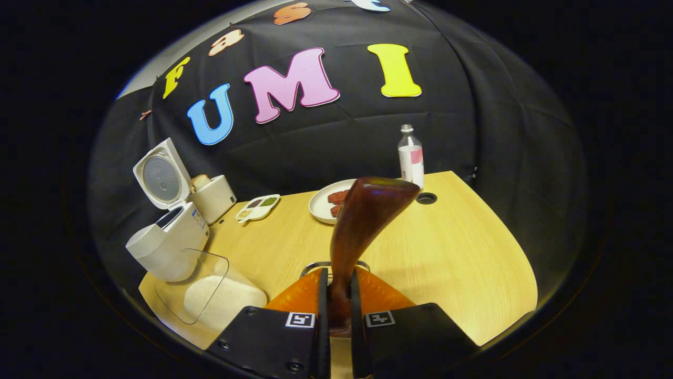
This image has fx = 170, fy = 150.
Query: Does the white appliance at x=213, y=198 appear deeper in the image than the wooden table at x=447, y=252? Yes or no?
Result: Yes
Query: I'd like to know the distance between the spot at pixel x=362, y=296 and the spot at pixel x=405, y=120. I need it in cm.
Result: 62.0 cm
Query: Please identify which of the spot at pixel x=254, y=131 and the dark wooden spoon at x=368, y=221 is nearest the camera.
Result: The dark wooden spoon at x=368, y=221
Query: What is the depth value of the bottle at x=411, y=157 in cm?
Result: 35.7 cm
